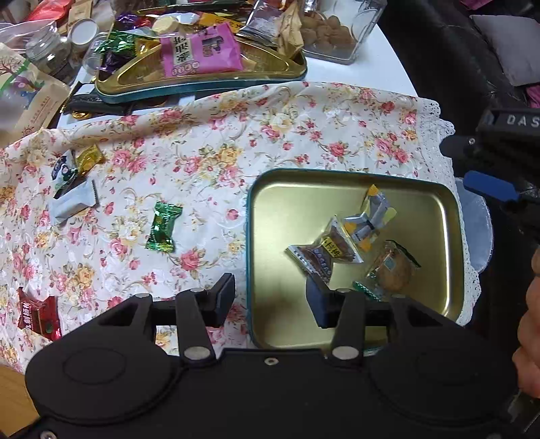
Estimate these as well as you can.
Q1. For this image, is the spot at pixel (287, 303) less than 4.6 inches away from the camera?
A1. no

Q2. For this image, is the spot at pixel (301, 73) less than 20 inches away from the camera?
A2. yes

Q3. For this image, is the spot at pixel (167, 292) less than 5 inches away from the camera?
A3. no

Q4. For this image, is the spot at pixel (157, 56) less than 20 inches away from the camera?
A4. yes

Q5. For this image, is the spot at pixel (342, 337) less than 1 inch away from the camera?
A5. no

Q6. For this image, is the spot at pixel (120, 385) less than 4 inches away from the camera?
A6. yes

